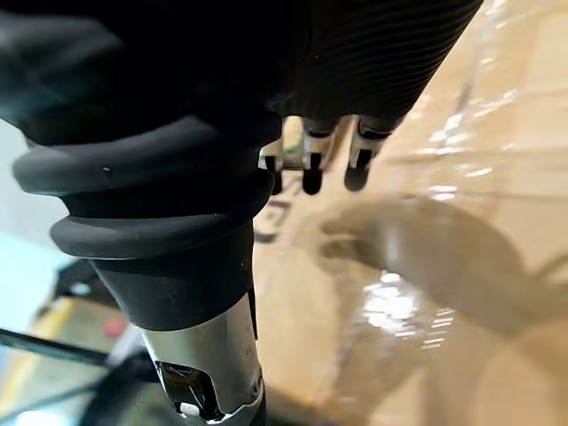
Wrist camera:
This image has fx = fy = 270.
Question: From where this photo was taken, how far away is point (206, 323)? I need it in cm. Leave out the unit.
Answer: 7.8

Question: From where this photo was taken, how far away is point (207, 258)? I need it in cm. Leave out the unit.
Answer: 7.1

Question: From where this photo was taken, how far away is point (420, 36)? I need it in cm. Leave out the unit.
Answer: 6.1

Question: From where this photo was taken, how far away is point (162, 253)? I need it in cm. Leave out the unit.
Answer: 6.0

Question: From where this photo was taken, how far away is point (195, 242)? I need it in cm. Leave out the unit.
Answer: 6.1

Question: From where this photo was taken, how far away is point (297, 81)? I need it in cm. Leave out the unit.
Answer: 6.5

